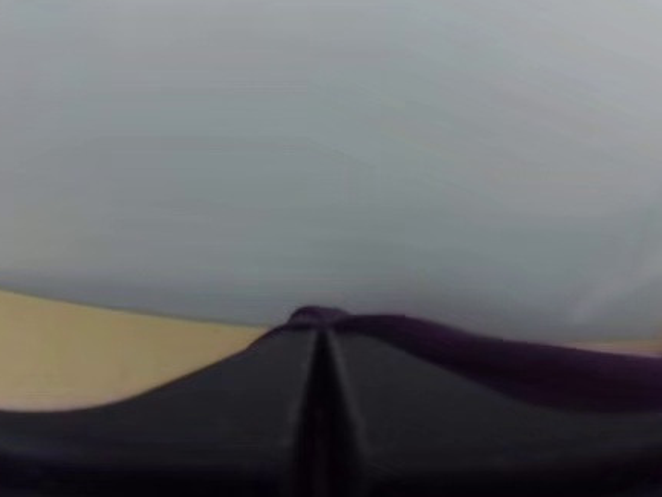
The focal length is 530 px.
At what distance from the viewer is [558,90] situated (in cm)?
41.5

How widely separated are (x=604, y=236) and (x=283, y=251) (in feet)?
1.28

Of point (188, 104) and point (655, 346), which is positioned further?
point (655, 346)

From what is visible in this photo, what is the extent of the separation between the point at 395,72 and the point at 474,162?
129 millimetres

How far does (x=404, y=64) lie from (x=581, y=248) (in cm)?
35.8

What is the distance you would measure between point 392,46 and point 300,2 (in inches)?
3.03

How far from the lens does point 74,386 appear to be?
39.6 centimetres

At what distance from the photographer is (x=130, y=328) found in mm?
458

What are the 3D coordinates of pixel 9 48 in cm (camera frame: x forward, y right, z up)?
(29.0, -21.8, 13.1)

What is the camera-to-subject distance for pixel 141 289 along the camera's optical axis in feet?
1.58

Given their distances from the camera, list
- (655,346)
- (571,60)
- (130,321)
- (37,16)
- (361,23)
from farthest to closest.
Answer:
(655,346)
(130,321)
(571,60)
(361,23)
(37,16)

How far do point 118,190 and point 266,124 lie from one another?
133mm

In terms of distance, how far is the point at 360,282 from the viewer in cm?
53.8

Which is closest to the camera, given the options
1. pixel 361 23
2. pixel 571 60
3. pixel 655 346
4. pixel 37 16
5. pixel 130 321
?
pixel 37 16

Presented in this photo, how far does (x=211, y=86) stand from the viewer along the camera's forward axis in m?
0.35

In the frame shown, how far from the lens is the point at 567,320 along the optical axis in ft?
2.30

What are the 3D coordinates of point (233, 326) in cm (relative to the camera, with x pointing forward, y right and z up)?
(50.1, -9.4, -7.6)

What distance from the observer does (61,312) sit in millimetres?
439

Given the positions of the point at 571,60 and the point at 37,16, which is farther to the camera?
the point at 571,60

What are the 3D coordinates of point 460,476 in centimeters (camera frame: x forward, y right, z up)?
(4.0, 1.1, -1.9)

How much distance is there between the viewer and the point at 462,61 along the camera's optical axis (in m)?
0.38

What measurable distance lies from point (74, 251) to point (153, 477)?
0.45 meters

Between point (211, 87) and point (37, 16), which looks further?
point (211, 87)
